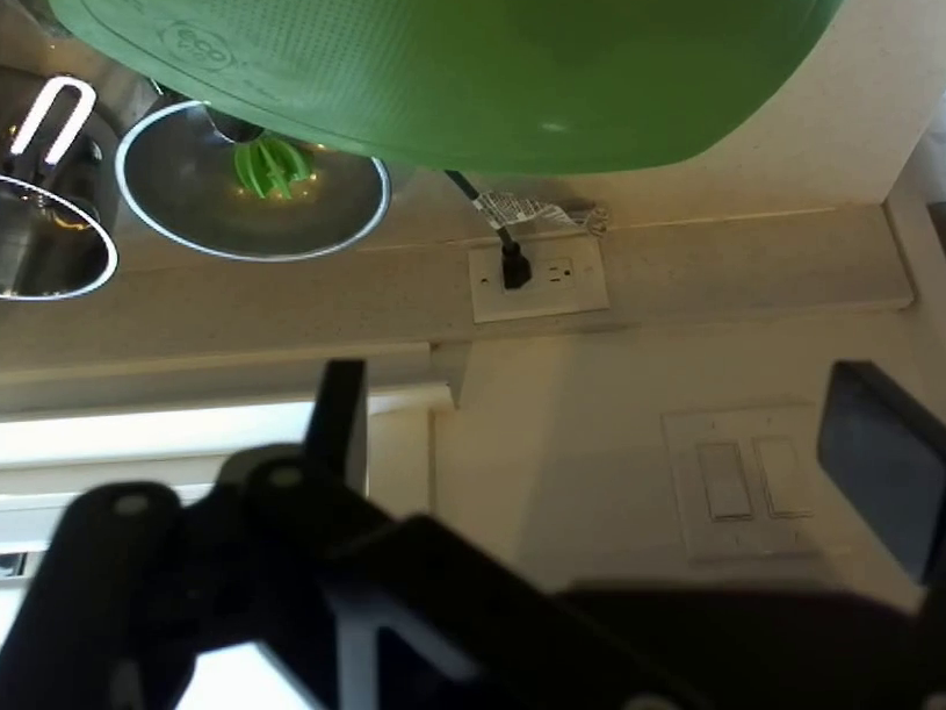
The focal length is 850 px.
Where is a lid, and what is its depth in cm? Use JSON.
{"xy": [473, 26], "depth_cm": 27.8}
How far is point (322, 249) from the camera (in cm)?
67.7
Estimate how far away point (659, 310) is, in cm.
76.1
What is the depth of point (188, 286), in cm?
82.8
